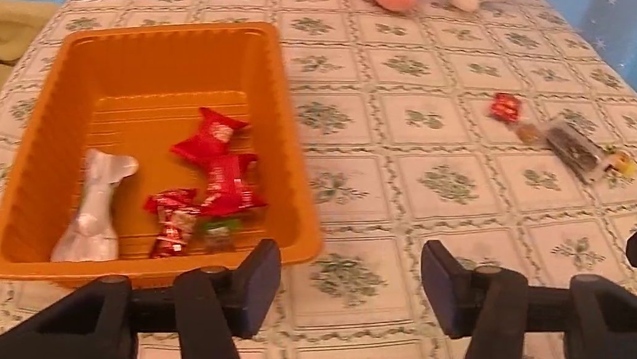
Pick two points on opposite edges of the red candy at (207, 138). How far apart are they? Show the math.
Real size ≈ 5.0 cm
Opposite edges: (190, 162), (224, 115)
Size in pixels = √((224 − 190)² + (162 − 115)²) = 58 px
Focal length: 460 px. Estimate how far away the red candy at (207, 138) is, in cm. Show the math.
Depth = focal length × real size ÷ size in pixels = 460 × 5.0 ÷ 58 = 39.7 cm
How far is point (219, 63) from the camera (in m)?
0.439
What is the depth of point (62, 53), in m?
0.362
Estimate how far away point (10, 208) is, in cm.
23.7
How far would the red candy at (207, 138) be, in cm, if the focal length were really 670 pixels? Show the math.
Depth = focal length × real size ÷ size in pixels = 670 × 5.0 ÷ 58 = 57.8 cm
